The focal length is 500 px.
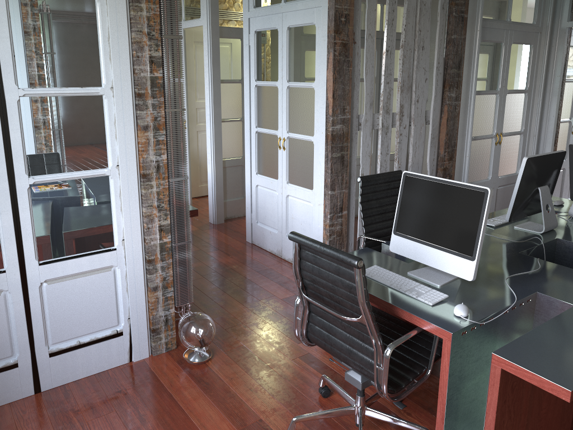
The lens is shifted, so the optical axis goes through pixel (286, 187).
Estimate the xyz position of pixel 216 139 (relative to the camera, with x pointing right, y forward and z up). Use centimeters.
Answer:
(-77, 547, 53)

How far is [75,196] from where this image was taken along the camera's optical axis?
262cm

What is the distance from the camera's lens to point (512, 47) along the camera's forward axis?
15.3ft

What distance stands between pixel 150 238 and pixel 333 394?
4.42 ft

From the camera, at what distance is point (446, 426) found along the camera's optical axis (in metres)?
1.98

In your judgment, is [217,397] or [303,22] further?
[303,22]

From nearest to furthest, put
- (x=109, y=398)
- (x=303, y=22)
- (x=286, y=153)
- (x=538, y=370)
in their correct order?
(x=538, y=370) → (x=109, y=398) → (x=303, y=22) → (x=286, y=153)

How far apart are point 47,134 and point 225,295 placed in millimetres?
1916

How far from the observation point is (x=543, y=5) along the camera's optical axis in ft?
15.7

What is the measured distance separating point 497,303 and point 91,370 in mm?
2208

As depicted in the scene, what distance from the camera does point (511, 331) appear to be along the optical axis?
216cm

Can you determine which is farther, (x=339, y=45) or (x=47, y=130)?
(x=339, y=45)

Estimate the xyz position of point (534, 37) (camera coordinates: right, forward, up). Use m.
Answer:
(2.40, 4.81, 1.45)

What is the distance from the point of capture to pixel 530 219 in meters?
3.34

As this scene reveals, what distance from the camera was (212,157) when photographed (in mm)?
5496

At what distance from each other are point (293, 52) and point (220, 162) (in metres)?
1.85

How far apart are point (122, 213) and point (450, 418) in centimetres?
193

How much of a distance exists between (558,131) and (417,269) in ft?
11.9

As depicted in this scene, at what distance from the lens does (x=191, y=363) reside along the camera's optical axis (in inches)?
116

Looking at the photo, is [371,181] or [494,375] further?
[371,181]

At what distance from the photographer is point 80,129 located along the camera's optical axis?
2.57 meters

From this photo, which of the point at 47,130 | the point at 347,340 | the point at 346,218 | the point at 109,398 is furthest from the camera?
the point at 346,218

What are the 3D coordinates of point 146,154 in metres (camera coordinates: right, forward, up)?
(-0.78, 2.77, 0.18)
